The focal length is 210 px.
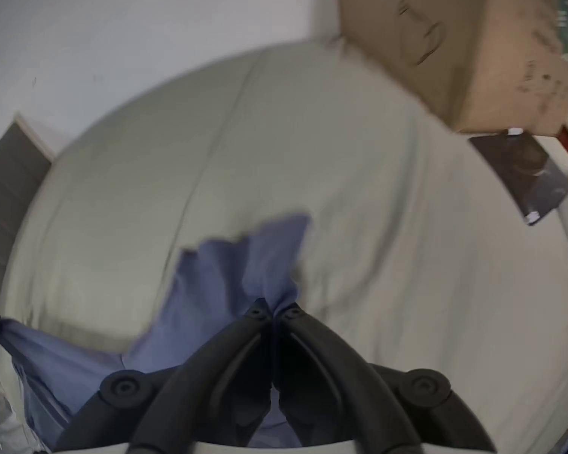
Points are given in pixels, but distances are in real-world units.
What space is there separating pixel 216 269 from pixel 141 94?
0.844 m

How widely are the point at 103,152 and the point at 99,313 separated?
0.450 m

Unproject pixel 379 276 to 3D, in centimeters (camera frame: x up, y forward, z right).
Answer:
(-4.5, 17.7, 8.5)

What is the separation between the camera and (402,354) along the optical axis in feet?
0.463

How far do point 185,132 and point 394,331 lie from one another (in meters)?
0.429

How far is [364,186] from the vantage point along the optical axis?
22.4 centimetres

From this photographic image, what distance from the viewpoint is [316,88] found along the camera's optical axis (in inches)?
13.42

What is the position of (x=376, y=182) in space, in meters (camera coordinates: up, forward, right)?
(0.049, 0.223, 0.105)

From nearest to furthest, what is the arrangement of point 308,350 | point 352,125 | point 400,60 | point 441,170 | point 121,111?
point 308,350, point 441,170, point 352,125, point 400,60, point 121,111

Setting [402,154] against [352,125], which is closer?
[402,154]

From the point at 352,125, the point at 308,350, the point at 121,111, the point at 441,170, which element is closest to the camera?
the point at 308,350

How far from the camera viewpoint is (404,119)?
0.268 m

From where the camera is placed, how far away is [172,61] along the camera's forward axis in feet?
1.761

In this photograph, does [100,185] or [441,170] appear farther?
[100,185]

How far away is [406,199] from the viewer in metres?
0.207

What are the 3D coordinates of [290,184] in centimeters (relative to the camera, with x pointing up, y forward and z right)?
(4.8, 24.0, 0.8)

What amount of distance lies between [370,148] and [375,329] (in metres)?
0.210

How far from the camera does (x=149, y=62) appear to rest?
513 millimetres

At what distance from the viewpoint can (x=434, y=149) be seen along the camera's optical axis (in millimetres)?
232

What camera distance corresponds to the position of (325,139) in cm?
26.8

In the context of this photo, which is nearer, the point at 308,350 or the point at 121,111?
the point at 308,350

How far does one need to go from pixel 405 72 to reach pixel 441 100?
0.121 m

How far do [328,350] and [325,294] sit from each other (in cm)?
11.5
